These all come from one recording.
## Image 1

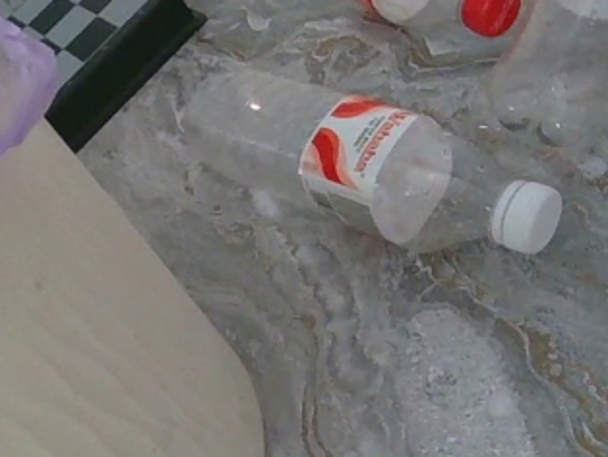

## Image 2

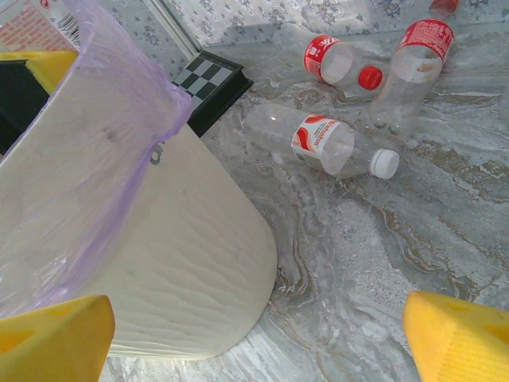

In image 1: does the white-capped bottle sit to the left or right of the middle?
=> right
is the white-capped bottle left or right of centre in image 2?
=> right
